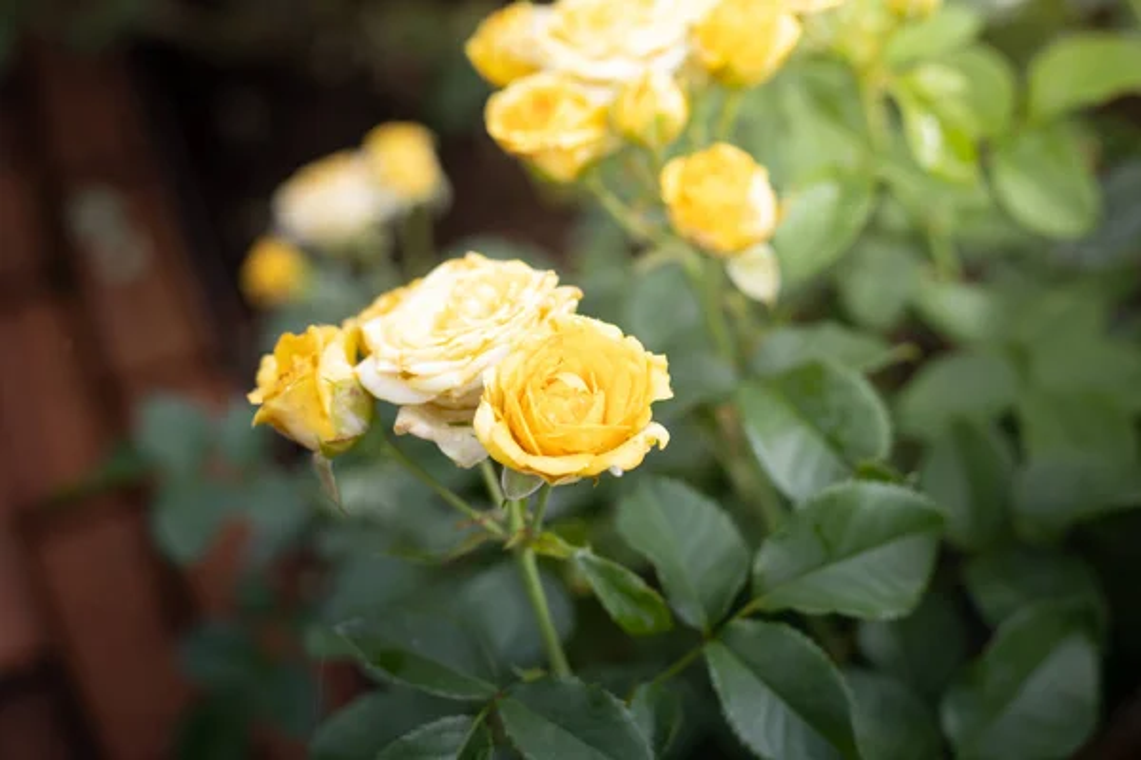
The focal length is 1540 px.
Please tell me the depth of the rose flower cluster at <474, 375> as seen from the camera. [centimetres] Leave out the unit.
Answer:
45
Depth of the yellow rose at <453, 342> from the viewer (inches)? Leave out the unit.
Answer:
18
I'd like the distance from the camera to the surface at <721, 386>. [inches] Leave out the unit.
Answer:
22
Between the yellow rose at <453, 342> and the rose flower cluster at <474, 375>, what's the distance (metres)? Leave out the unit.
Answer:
0.01
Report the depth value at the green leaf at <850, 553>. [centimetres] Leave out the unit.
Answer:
51
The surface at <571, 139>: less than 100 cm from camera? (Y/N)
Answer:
Y
